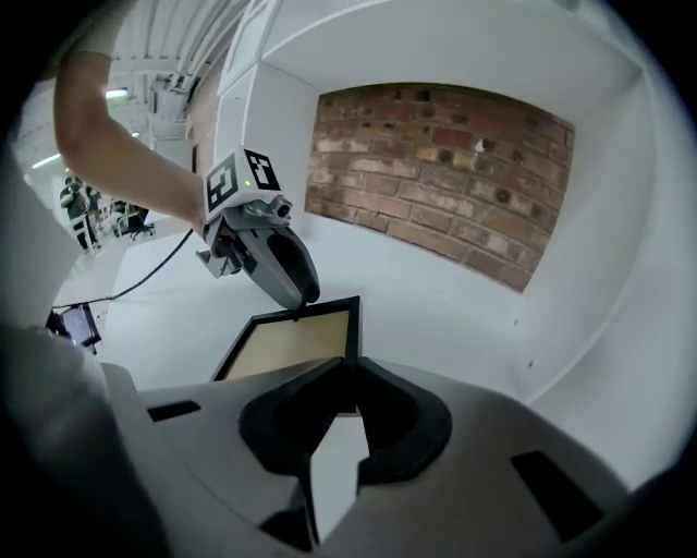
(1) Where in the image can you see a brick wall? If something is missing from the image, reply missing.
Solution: <447, 148>
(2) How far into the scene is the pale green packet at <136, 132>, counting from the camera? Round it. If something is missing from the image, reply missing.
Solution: missing
